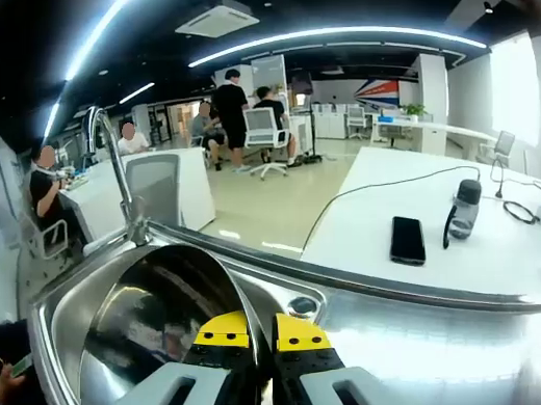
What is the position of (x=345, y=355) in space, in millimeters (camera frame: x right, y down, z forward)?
(83, 167, 187)

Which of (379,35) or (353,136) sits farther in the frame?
(353,136)

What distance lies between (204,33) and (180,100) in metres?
2.303

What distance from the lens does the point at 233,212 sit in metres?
2.306

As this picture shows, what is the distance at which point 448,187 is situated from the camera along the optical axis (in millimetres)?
607

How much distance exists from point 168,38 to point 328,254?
4126mm

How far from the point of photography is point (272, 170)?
344.6cm

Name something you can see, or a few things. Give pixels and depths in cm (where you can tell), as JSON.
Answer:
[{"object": "cable", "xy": [377, 185]}, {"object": "white counter", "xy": [464, 262]}, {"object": "black phone", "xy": [408, 239], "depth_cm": 40.1}, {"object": "tap", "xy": [122, 180], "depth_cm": 39.8}, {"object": "dark bottle", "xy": [464, 209]}, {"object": "bowl", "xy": [168, 329], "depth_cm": 16.1}]

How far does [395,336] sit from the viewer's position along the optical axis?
0.623 ft

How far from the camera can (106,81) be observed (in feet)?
10.952

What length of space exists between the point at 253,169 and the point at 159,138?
3.089 metres

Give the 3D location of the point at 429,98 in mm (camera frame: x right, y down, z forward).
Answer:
(3232, -2141, 3236)

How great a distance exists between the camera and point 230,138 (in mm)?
3371

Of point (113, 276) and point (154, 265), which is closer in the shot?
point (154, 265)

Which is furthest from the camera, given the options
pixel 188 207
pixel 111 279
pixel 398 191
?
pixel 188 207

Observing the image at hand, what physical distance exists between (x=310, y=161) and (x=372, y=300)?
352.5 centimetres

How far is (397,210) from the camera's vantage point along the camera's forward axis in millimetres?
523

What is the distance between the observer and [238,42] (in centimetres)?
340.6
